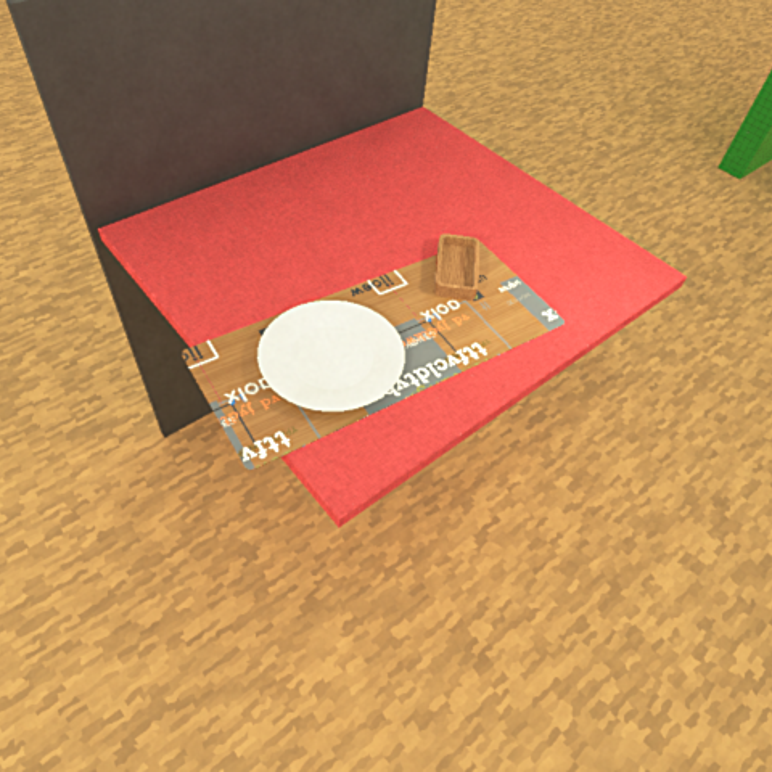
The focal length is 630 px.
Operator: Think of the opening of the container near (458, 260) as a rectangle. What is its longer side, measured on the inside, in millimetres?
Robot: 126 mm
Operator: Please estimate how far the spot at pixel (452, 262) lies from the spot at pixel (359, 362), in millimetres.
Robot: 289 mm
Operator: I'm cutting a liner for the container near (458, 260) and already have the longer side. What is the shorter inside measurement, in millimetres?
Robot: 58 mm
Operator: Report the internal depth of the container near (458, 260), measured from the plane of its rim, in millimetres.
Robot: 18 mm
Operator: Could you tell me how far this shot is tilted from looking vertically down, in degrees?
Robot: 39 degrees
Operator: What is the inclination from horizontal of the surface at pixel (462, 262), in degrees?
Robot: 0 degrees
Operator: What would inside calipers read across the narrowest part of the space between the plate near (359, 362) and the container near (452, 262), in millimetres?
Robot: 117 mm
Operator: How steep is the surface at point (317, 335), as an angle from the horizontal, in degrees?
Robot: 2 degrees
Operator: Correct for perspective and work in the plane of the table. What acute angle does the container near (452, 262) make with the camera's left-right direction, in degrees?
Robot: 84 degrees
